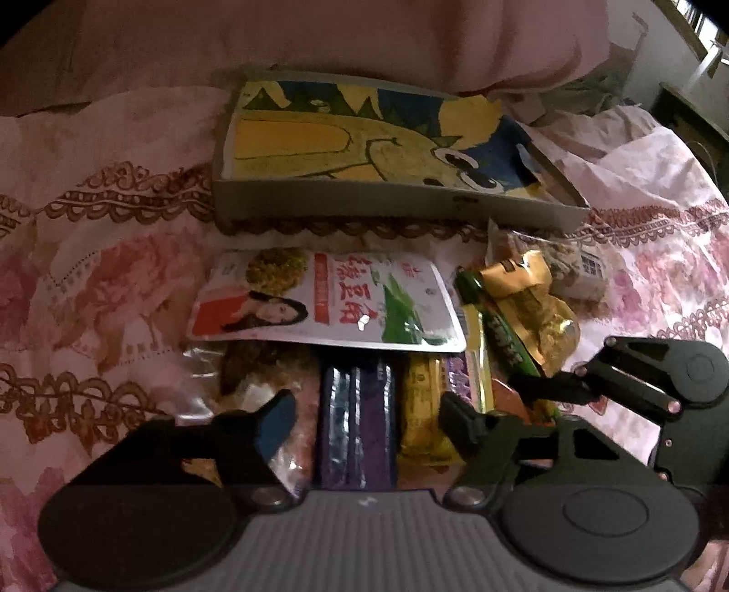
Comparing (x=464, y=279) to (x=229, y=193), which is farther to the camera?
(x=464, y=279)

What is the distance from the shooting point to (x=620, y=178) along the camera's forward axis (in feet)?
1.119

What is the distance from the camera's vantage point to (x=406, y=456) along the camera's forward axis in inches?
6.10

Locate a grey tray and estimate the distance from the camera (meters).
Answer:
(391, 201), 0.233 meters

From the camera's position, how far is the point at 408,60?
40.4 centimetres

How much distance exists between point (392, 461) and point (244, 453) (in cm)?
8.3

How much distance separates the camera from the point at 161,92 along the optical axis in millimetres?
268

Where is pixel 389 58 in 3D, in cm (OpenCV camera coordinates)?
(3.1, -38.6, 40.0)

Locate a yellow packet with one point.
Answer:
[421, 410]

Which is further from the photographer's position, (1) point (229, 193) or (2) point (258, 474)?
(1) point (229, 193)

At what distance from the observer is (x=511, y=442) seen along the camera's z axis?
81 millimetres

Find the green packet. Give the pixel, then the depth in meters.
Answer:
(501, 336), 0.219 meters

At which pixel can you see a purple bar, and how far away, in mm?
(358,424), 152 mm

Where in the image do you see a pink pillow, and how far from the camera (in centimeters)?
[320,40], 37.2 centimeters

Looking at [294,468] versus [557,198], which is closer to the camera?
[294,468]

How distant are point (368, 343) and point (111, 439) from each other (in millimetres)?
153

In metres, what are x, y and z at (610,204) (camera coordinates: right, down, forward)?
(0.320, -0.148, 0.347)

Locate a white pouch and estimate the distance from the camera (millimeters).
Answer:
(328, 300), 195 millimeters

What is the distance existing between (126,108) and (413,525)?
1.410ft

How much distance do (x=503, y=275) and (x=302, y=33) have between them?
1.492 feet

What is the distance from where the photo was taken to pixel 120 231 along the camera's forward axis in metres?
0.197

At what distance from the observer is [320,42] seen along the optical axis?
1.226 ft

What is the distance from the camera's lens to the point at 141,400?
5.89 inches
